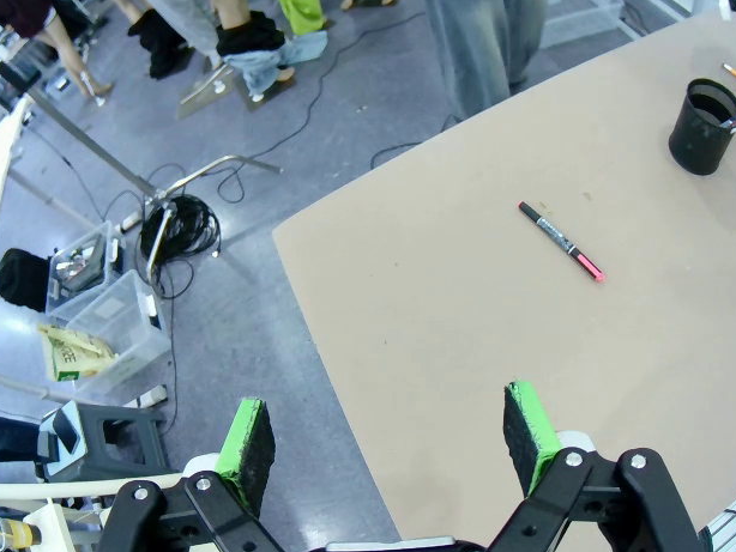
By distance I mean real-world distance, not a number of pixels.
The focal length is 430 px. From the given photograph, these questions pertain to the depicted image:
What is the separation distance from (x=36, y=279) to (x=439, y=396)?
233.3 cm

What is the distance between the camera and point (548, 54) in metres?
1.670

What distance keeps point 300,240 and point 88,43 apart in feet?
14.647

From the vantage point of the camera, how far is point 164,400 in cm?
159.7

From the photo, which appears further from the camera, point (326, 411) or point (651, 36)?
point (326, 411)

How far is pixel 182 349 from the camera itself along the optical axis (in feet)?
5.444

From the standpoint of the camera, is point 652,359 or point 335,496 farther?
point 335,496

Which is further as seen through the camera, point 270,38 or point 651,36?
point 270,38

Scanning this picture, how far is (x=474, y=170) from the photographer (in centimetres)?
53.3

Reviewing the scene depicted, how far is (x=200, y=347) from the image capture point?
1.633 meters

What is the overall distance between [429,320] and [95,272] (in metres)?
1.919

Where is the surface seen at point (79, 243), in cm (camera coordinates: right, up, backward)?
(-149.8, 17.4, -191.1)

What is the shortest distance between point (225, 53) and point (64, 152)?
1.949m

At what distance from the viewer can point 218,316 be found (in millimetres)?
1658

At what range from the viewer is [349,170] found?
1716 mm

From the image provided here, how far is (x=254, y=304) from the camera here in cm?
162.8

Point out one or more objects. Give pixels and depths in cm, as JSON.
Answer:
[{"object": "pen", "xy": [560, 243], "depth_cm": 46.3}]

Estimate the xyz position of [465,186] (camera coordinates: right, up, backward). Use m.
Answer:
(0.123, 0.113, -0.529)
